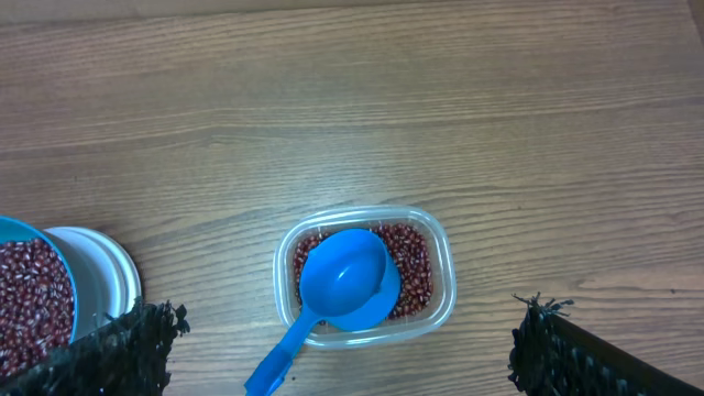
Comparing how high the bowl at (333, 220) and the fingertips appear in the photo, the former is higher.
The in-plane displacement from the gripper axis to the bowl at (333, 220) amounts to 0.6 inches left and 3.3 inches down.
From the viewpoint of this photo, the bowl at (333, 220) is 12.8 inches away.
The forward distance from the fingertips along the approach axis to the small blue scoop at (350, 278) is 6.2 inches.
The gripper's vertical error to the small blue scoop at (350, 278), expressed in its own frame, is 4.2 inches down.
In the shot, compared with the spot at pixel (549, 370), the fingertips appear higher.
